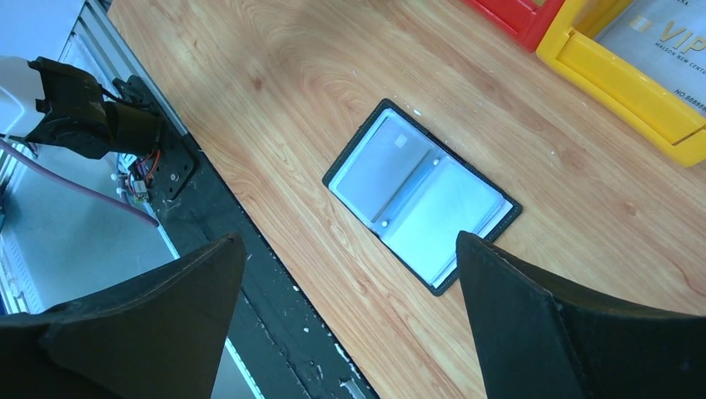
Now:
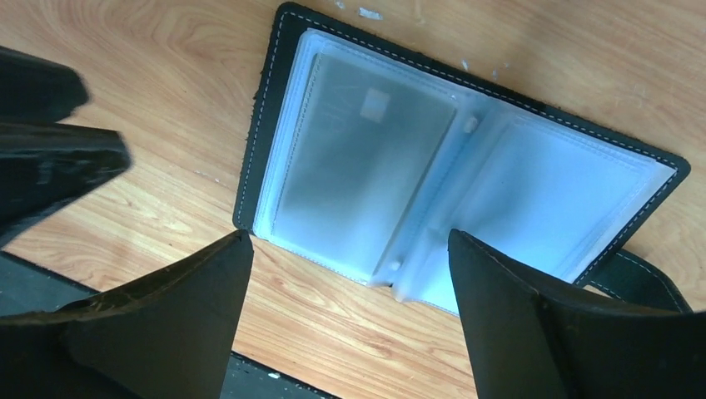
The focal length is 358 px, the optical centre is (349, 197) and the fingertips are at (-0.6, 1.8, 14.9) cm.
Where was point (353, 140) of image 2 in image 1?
[387, 152]
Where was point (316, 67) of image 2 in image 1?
[385, 121]
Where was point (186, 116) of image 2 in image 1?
[332, 129]
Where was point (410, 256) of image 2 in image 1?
[393, 220]
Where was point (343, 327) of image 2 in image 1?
[348, 263]
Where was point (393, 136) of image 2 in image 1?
[403, 157]
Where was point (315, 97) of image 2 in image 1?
[380, 131]
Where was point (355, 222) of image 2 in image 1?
[376, 194]
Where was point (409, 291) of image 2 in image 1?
[388, 241]
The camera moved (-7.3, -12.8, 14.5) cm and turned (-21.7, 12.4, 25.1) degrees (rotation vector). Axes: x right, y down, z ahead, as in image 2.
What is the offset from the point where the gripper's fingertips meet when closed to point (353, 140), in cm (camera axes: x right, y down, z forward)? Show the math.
Match in image 1: (387, 152)
Lens distortion: small
Corrected for the turn = (387, 152) rotated by (21.7, -12.4, -25.1) degrees = (252, 7)
Shift in y = 7 - 140 = -133 px
Pixels from centre = 7 - 197 = -190 px
Depth = (focal length × move down - pixels from centre × move ahead) / shift = (358 × (-12.8) - (-190) × 14.5) / (-133) = (-4582.4 - (-2755)) / (-133) = -1827.4 / (-133) = 13.7 cm
Right of the camera = (x - centre x) × depth / focal length = (353 - 349) × 13.7 / 358 = 0.2 cm
Down from the camera = (y - centre y) × depth / focal length = (140 - 197) × 13.7 / 358 = -2.2 cm
Offset = (right, down, depth) - fingertips = (0.2, -2.2, 13.7) - (-0.6, 1.8, 14.9) = (0.8, -4.0, -1.2) cm
Between the fingers? no
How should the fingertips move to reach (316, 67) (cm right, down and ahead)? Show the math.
Match in image 1: (385, 121)
Lens distortion: small
Corrected for the turn = (385, 121) rotated by (21.7, -12.4, -25.1) degrees = (232, -31)
Shift in y = -31 - 67 = -98 px
Pixels from centre = -31 - 197 = -228 px
Depth = (focal length × move down - pixels from centre × move ahead) / shift = (358 × (-12.8) - (-228) × 14.5) / (-98) = (-4582.4 - (-3306)) / (-98) = -1276.4 / (-98) = 13.0 cm
Right of the camera = (x - centre x) × depth / focal length = (316 - 349) × 13.0 / 358 = -1.2 cm
Down from the camera = (y - centre y) × depth / focal length = (67 - 197) × 13.0 / 358 = -4.7 cm
Offset = (right, down, depth) - fingertips = (-1.2, -4.7, 13.0) - (-0.6, 1.8, 14.9) = (-0.6, -6.5, -1.9) cm
Between the fingers? no
